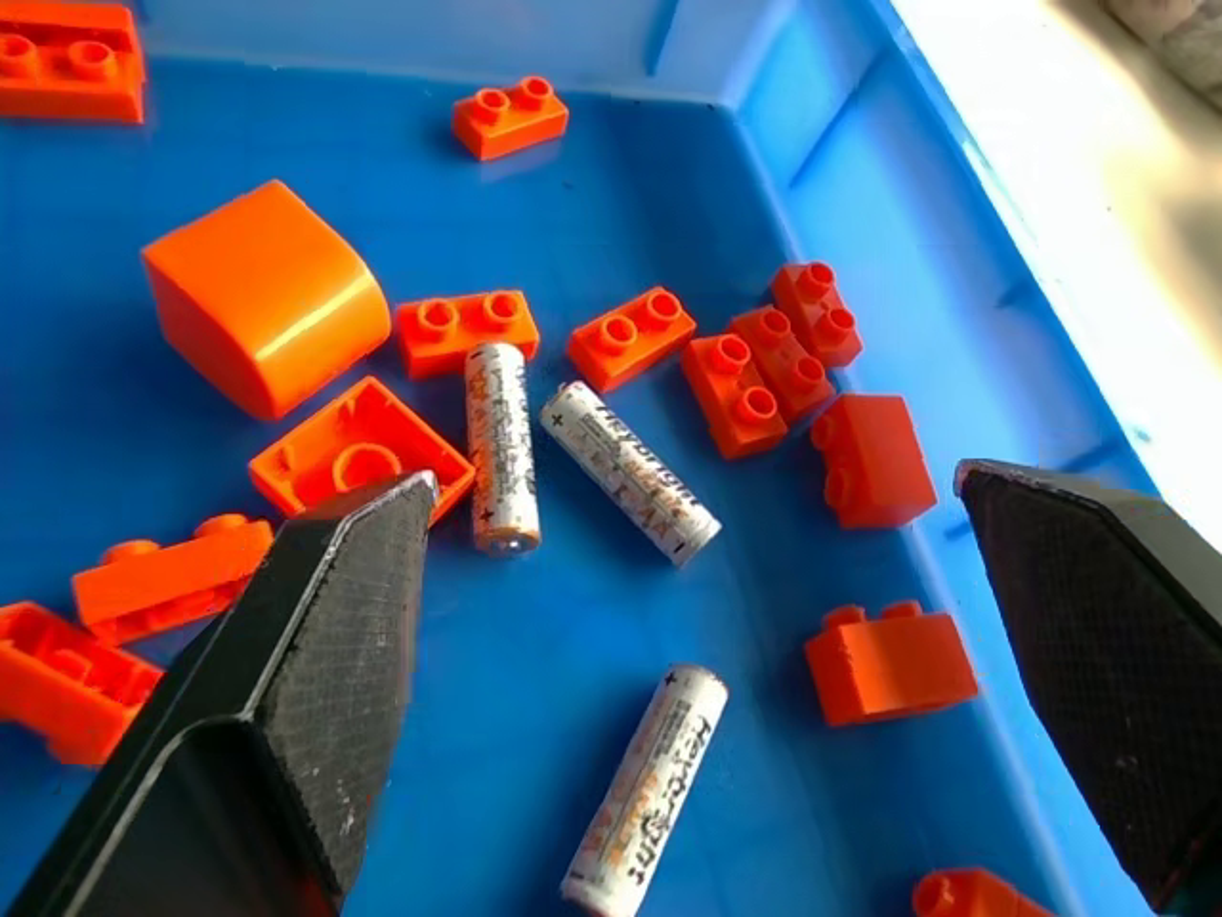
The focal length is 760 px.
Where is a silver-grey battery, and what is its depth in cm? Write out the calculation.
Location: (499, 411)
Endpoints: (494, 345), (508, 554)
Size in pixels = √((508 − 494)² + (554 − 345)²) = 209 px
Physical size ≈ 4.8 cm
Depth = focal length × physical size / size in pixels = 760 × 4.8 / 209 = 17.5 cm
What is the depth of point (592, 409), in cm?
17.0
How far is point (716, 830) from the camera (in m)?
0.148
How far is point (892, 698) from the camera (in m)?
0.155
